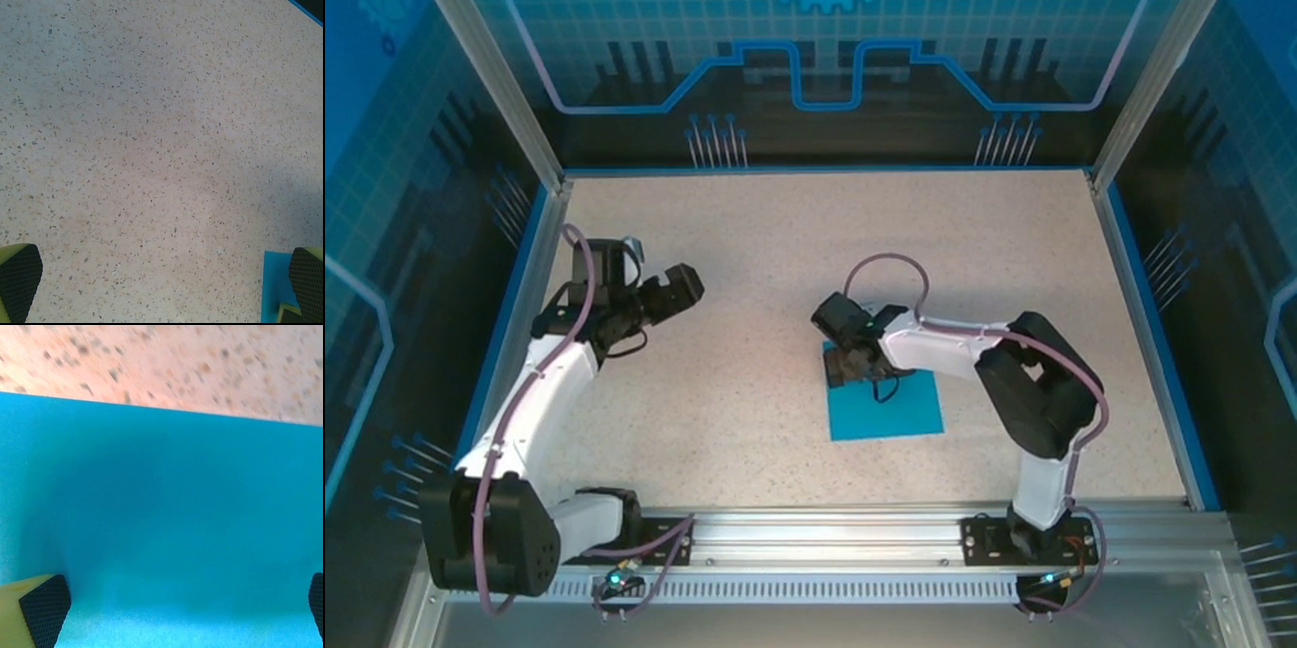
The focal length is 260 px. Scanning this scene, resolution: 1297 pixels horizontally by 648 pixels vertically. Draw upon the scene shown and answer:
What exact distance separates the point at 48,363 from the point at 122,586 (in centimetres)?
8.1

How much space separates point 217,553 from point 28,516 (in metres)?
0.068

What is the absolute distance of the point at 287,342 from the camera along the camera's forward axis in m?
0.089

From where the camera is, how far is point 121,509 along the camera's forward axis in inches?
3.72

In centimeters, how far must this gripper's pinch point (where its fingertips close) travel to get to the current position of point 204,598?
1.2

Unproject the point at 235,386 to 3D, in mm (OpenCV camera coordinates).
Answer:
(26, -35, 91)

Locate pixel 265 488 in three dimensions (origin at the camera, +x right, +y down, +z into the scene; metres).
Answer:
(0.039, 0.001, 0.094)

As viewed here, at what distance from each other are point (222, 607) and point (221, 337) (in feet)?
0.323

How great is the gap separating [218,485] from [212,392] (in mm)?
33

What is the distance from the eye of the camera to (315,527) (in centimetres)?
9.6

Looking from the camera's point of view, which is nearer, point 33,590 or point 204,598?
point 33,590

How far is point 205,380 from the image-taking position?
9.0 centimetres

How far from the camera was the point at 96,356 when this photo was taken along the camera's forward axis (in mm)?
90

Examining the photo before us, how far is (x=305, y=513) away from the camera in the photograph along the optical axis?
95 mm

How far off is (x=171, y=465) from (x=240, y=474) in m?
0.025

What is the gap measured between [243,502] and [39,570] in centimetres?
7.7

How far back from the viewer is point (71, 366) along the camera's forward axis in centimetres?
9.0

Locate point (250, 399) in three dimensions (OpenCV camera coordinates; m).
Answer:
(0.032, -0.031, 0.091)

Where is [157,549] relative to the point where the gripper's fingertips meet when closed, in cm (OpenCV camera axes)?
(-1.1, -1.3, 0.4)

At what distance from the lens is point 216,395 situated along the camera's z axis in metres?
0.091

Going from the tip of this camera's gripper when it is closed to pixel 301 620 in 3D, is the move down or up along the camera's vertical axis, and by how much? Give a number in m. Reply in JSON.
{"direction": "down", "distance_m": 0.018}

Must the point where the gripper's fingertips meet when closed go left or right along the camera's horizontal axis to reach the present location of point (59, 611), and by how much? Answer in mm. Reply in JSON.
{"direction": "left", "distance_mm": 44}

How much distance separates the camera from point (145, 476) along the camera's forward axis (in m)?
0.093
